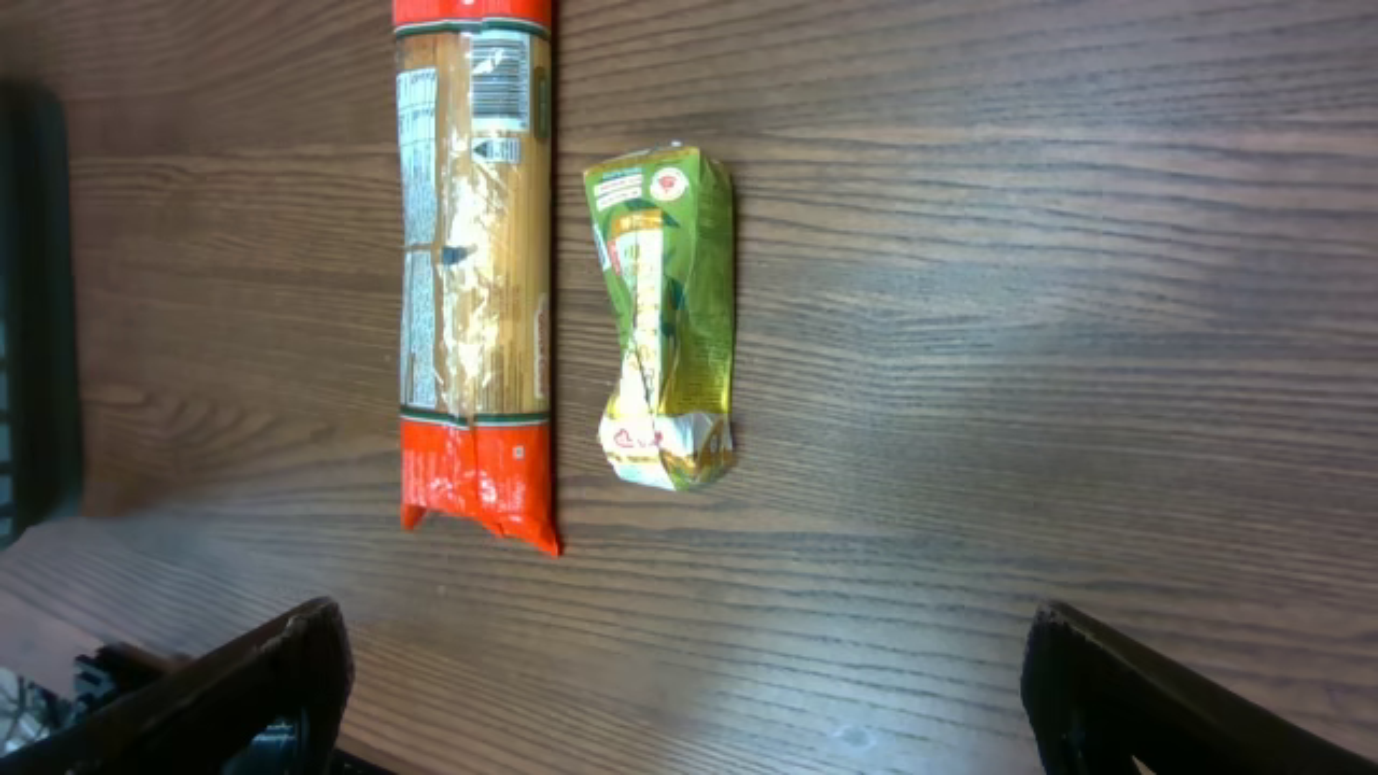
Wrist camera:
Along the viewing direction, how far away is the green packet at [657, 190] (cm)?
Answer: 27.5 centimeters
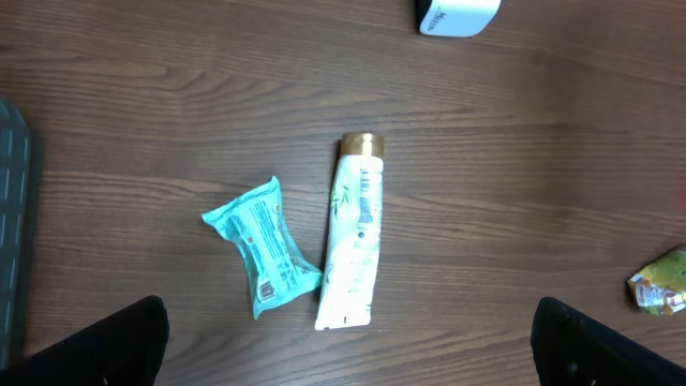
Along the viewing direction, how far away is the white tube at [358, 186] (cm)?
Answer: 36.7 centimeters
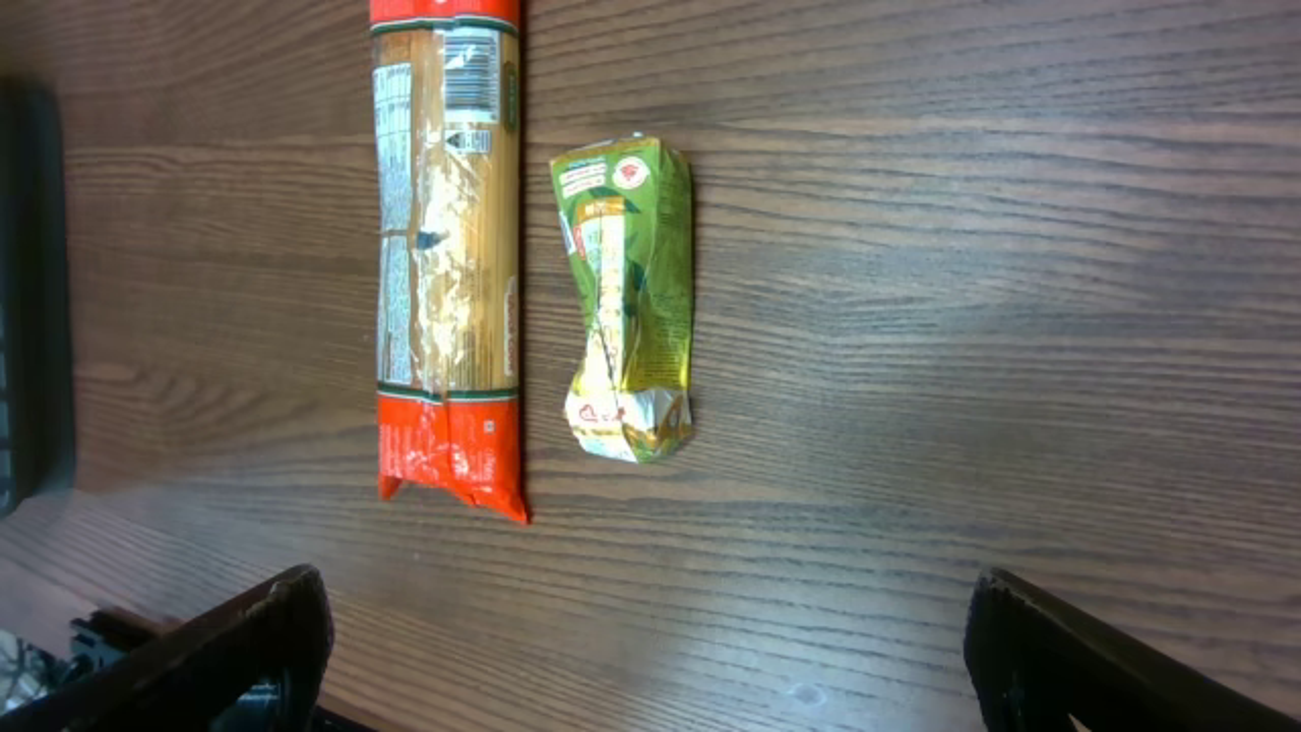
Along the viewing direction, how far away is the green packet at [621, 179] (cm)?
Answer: 27.4 centimeters
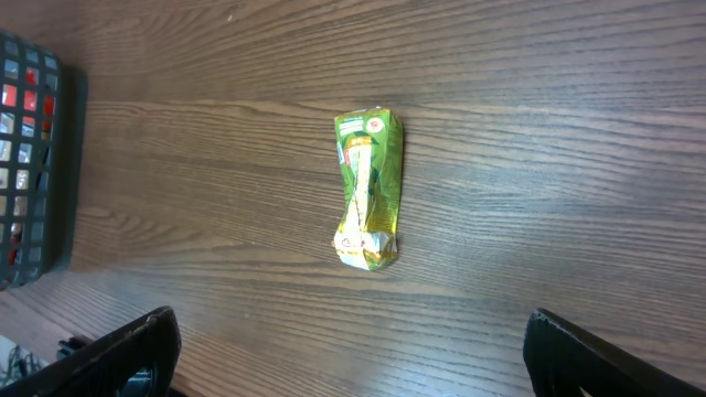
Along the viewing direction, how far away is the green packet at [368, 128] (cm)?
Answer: 30.6 centimeters
